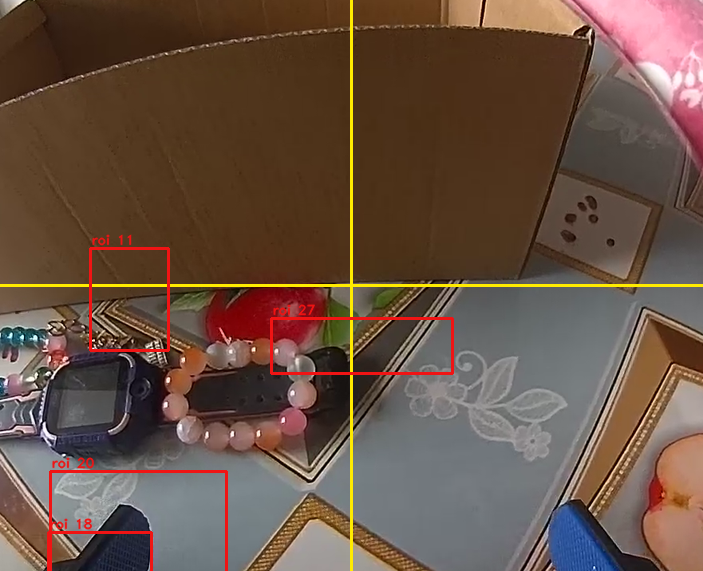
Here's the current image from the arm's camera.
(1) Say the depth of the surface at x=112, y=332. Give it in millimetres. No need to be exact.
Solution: Roughly 184 millimetres
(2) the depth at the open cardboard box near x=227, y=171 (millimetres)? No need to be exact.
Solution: Roughly 142 millimetres
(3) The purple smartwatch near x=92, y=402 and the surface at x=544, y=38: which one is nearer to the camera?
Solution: The surface at x=544, y=38
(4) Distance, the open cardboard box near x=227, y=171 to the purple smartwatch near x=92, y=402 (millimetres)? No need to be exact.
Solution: Roughly 91 millimetres
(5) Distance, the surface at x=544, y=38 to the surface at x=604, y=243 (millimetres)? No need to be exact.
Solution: Roughly 120 millimetres
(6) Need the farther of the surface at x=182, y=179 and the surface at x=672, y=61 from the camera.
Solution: The surface at x=672, y=61
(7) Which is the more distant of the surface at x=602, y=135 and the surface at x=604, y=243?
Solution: The surface at x=602, y=135
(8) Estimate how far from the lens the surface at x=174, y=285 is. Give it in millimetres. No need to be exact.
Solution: Roughly 187 millimetres
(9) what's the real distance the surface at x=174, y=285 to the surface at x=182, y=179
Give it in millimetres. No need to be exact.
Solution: Roughly 57 millimetres
